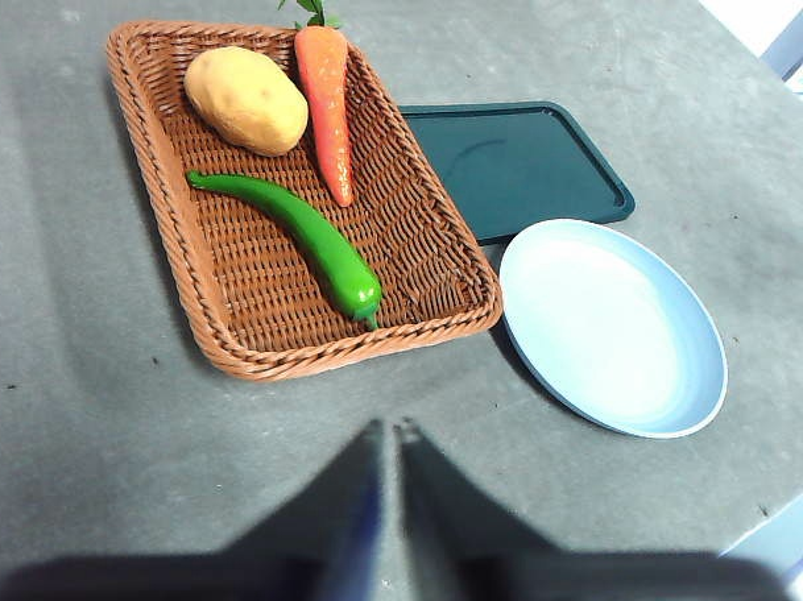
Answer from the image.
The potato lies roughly 0.346 meters from the fingertips.
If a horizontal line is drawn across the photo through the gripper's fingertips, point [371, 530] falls below it.
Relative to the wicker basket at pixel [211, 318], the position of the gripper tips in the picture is lower.
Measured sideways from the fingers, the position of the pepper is 0.061 meters left.
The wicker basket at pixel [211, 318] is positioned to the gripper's left.
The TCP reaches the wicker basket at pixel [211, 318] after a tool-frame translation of 0.093 meters left, 0.038 meters down and 0.177 meters forward.
